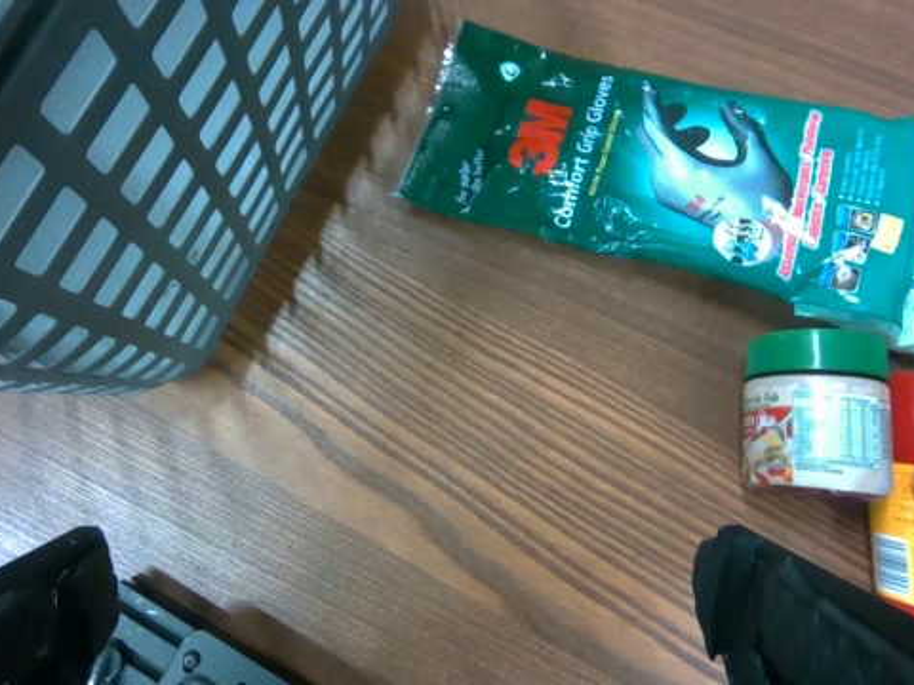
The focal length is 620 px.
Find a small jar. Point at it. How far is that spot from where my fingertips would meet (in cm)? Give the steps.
Where the fingertips would meet: at (408, 563), depth ≈ 9.5 cm
Small jar: at (817, 398), depth ≈ 31.1 cm
Forward = object depth - fingertip depth = 31.1 - 9.5 = 21.6 cm
Right of the fingertips ≈ 20.5 cm
Down from the fingertips ≈ -0.6 cm
Total distance = √(forward² + right² + down²) = √(21.6² + 20.5² + (-0.6)²) = 29.8 cm
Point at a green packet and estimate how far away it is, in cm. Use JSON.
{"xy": [753, 189], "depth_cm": 36.6}
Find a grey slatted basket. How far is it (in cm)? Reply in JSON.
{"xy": [52, 255], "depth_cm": 18.2}
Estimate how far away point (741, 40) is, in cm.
42.5
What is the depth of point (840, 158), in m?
0.363
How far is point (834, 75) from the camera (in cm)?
41.7
